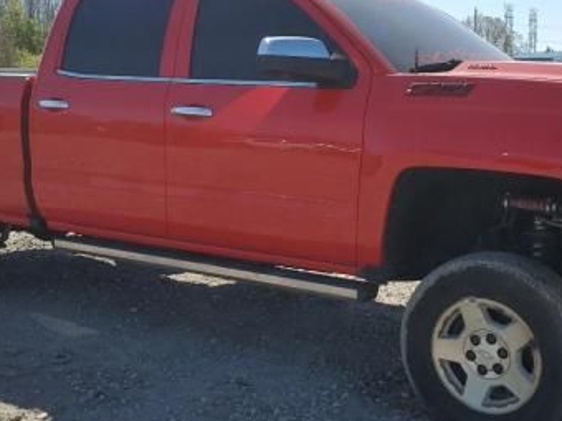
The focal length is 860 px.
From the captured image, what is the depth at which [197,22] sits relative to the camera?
4.77 metres

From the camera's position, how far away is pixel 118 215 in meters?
5.02

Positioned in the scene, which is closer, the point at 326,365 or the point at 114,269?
the point at 326,365

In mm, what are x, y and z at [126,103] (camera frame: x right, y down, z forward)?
(-868, -605, 4881)

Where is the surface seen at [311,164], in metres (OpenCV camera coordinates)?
(0.15, -0.22, 4.09)

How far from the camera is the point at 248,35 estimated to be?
14.9ft

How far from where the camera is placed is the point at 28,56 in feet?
205

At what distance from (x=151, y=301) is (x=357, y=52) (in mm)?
2594

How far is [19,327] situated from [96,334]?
526 mm

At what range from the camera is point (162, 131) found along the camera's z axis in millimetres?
4686

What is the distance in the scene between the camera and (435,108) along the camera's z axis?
3729mm

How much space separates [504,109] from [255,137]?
1295 millimetres

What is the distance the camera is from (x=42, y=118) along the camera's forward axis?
5.28 meters

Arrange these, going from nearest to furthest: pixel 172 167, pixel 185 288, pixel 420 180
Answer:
pixel 420 180
pixel 172 167
pixel 185 288

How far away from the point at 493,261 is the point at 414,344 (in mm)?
523

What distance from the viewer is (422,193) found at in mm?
4043

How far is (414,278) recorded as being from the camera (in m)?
4.38

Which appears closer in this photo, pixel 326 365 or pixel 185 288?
pixel 326 365

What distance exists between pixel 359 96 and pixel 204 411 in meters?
1.64

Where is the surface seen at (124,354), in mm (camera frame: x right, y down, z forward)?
(-866, 798, 4822)

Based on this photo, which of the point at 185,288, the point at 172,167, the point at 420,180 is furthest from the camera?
the point at 185,288

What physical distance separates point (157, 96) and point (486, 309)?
2.17 m

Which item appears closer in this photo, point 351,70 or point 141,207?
point 351,70
